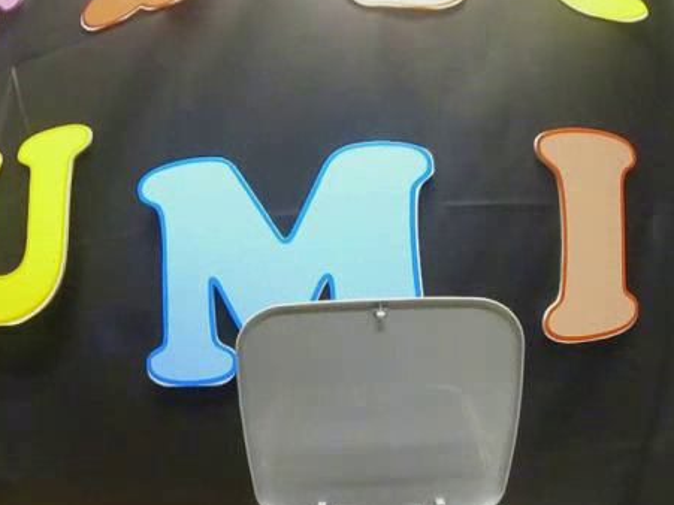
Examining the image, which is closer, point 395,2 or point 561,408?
point 561,408

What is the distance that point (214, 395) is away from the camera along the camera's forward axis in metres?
0.531

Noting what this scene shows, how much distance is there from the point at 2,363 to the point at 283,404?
50.4 centimetres

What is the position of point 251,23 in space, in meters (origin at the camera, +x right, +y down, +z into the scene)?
(-0.112, -0.372, 0.594)

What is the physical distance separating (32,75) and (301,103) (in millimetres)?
445

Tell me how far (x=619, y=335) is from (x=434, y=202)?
307mm

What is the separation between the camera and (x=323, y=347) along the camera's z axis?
301 mm

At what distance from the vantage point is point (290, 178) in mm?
552

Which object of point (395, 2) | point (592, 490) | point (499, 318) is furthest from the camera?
point (395, 2)

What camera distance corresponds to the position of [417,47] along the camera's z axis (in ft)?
1.895

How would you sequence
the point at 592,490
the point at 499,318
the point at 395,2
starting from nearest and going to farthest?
the point at 499,318
the point at 592,490
the point at 395,2

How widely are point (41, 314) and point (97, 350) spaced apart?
105 millimetres

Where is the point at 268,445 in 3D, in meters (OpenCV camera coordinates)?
(-0.049, 0.153, 0.309)

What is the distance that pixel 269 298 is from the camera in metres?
0.524

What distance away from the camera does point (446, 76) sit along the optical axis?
22.35 inches

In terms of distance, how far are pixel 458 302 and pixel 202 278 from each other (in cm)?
33.2

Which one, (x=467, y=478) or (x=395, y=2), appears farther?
(x=395, y=2)

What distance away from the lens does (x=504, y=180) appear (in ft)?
1.785

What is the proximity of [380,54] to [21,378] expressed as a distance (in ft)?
2.270

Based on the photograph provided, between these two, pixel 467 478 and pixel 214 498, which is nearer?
pixel 467 478

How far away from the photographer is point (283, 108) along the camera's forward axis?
56.8 cm

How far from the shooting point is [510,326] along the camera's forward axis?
0.292m

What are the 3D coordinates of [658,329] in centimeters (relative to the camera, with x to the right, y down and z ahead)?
(43.2, 9.4, 53.0)
